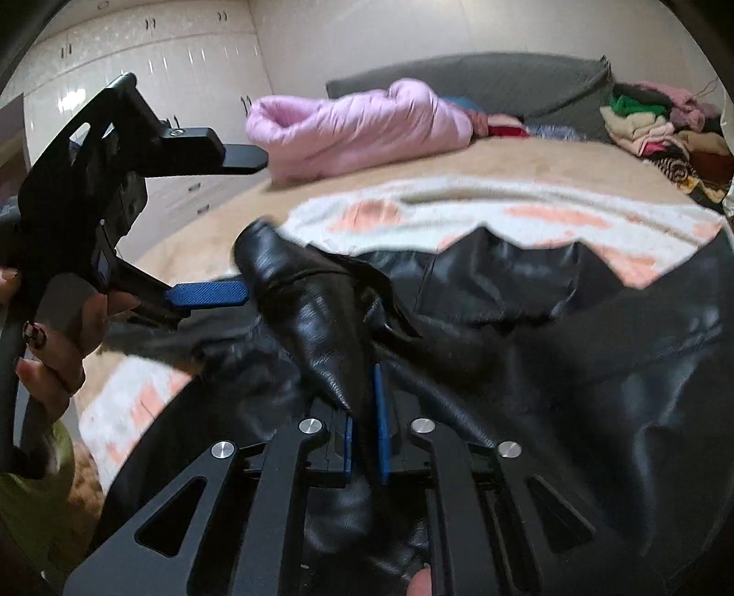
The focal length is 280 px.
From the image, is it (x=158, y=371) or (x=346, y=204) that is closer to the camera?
(x=158, y=371)

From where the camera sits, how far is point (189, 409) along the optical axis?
18.8cm

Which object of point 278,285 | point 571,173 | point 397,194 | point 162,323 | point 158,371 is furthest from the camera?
point 571,173

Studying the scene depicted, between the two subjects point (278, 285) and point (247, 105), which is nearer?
point (278, 285)

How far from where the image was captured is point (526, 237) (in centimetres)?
32.5

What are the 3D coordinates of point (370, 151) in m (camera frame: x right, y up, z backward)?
(0.018, 0.514, -0.876)

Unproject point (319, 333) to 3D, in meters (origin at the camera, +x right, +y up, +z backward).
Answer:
(-0.018, -0.013, -0.107)

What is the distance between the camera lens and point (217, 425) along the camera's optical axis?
0.576ft

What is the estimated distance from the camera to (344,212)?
49.3 cm

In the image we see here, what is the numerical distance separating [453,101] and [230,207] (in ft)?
3.766

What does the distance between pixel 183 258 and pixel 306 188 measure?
0.474 meters

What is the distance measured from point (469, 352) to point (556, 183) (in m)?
0.589

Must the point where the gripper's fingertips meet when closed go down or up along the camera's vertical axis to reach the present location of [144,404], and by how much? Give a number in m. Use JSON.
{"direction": "down", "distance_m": 0.073}

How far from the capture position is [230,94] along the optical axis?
1.803 meters

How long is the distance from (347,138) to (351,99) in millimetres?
178

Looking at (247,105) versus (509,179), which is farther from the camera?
(247,105)

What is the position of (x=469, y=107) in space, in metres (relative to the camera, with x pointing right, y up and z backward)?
(0.510, 0.949, -1.072)

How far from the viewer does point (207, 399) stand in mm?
197

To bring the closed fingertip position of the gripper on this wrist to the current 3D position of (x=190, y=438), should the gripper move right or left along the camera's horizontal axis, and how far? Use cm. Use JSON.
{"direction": "left", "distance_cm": 13.5}

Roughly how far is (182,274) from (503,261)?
60.7 centimetres

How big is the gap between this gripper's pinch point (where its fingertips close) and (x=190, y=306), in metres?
0.120

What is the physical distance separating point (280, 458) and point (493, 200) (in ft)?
1.622

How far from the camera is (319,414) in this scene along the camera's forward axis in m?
0.085

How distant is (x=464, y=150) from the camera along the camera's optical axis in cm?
96.4

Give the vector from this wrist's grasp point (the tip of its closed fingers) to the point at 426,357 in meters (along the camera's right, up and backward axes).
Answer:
(0.035, 0.003, -0.032)

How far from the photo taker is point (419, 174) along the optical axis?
2.379ft

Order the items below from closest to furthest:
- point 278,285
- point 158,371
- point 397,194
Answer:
point 278,285 < point 158,371 < point 397,194
